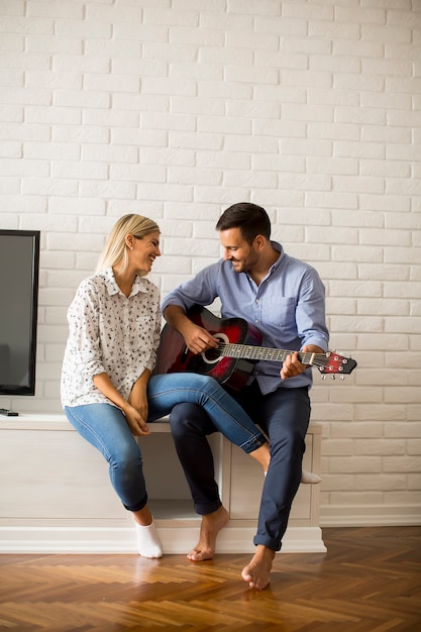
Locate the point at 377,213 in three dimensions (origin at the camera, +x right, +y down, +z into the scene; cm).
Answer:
(76, -47, 356)

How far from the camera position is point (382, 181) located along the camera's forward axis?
3570 mm

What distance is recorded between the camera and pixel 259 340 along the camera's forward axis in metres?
2.93

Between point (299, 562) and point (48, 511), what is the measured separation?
3.01 feet

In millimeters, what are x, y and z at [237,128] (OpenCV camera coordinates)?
(122, -836, 3484)

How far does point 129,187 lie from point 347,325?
1149mm

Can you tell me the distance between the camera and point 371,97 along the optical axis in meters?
3.58

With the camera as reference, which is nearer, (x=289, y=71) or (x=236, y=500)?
(x=236, y=500)

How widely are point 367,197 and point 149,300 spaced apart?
1211 mm

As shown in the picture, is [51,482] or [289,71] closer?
[51,482]

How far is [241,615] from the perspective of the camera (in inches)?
83.7

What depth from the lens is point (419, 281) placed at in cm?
356

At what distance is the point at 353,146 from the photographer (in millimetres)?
3557

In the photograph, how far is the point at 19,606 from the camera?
2.15 meters

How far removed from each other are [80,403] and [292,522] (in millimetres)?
910

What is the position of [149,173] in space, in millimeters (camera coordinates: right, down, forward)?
(-267, -629, 3434)

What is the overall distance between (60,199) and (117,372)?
0.93 m

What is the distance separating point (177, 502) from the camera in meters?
3.21

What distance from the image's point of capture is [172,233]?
135 inches

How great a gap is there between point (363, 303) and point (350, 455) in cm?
69
